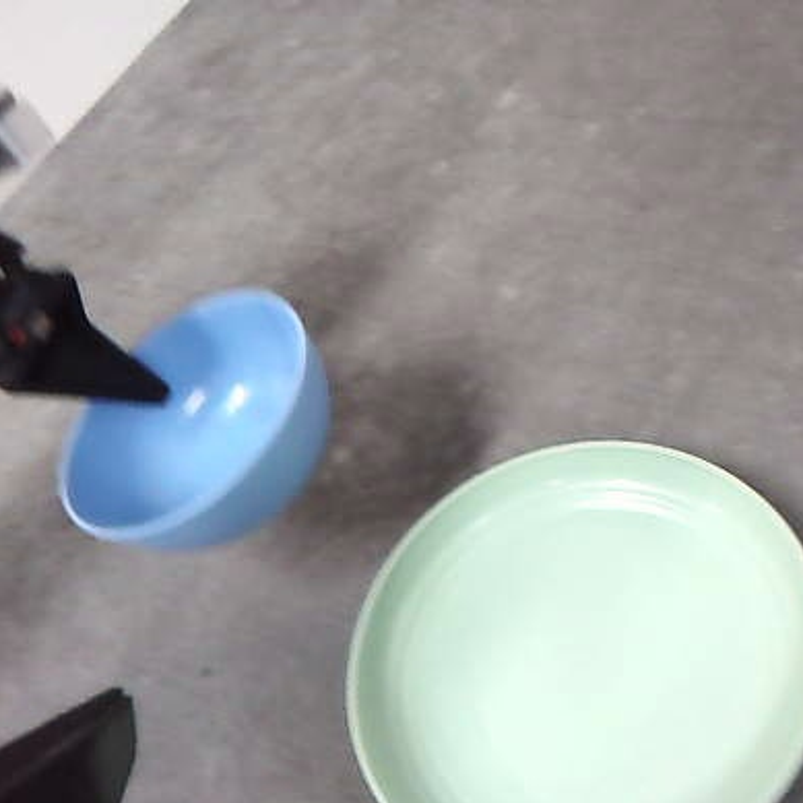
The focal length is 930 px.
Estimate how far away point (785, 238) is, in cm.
49.1
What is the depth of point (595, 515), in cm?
43.6
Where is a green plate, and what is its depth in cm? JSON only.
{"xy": [589, 665], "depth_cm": 39.8}
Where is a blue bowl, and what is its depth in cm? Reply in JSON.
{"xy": [184, 473], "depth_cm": 47.4}
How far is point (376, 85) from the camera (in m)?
0.705
